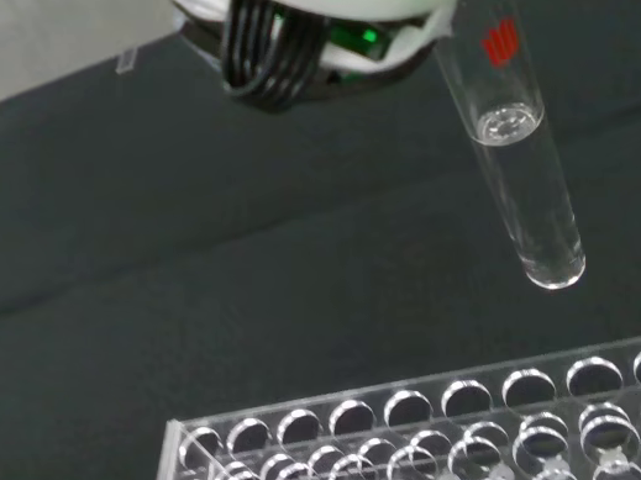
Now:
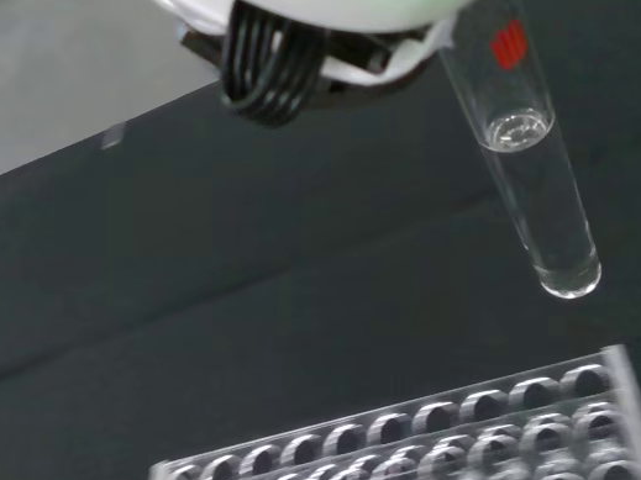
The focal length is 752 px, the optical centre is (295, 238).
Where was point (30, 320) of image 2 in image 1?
[31, 254]
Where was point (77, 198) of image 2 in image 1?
[87, 124]
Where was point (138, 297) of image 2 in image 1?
[153, 233]
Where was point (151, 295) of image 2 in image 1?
[167, 231]
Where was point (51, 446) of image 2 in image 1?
[49, 394]
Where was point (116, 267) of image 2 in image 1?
[129, 199]
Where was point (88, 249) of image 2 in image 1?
[98, 179]
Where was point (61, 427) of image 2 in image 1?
[61, 374]
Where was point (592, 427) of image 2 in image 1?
out of view
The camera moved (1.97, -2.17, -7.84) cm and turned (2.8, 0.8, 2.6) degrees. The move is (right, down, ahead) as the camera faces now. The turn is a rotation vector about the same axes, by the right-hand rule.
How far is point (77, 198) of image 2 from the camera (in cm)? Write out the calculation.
In image 1: (87, 124)
Lens distortion: small
Without the rotation = (87, 124) rotated by (-2.8, -0.8, -2.6) degrees = (73, 171)
Disparity in y = 171 − 198 = -27 px
Pixels from centre = 171 − 238 = -67 px
Depth = (focal length × move down − pixels from centre × move ahead) ÷ disparity = (752 × (-2.17) − (-67) × (-7.84)) ÷ (-27) = (-1631.84 − 525.28) ÷ (-27) = -2157.12 ÷ (-27) = 79.9 cm
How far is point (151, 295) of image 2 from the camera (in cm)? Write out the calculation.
In image 1: (167, 231)
Lens distortion: small
Without the rotation = (167, 231) rotated by (-2.8, -0.8, -2.6) degrees = (157, 274)
Disparity in y = 274 − 295 = -21 px
Pixels from centre = 274 − 238 = 36 px
Depth = (focal length × move down − pixels from centre × move ahead) ÷ disparity = (752 × (-2.17) − 36 × (-7.84)) ÷ (-21) = (-1631.84 − (-282.24)) ÷ (-21) = -1349.6 ÷ (-21) = 64.3 cm
